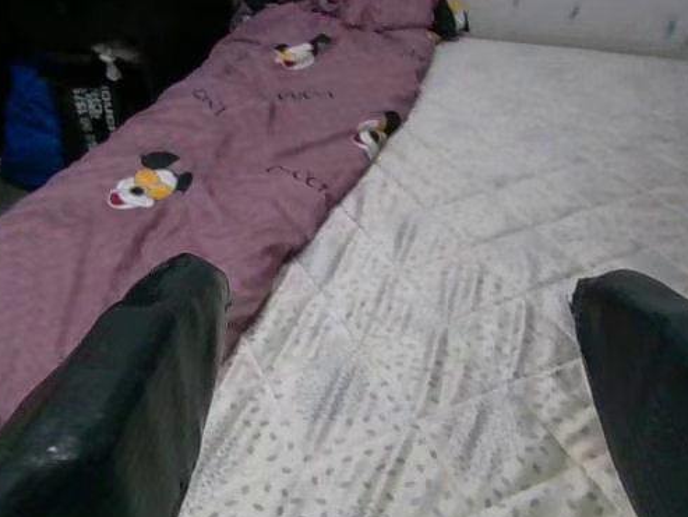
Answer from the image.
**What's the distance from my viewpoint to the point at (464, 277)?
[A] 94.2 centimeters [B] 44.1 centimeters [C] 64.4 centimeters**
C

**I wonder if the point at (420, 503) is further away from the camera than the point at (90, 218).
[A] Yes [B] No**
B

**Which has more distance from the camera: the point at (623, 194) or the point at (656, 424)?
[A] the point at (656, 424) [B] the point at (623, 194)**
B

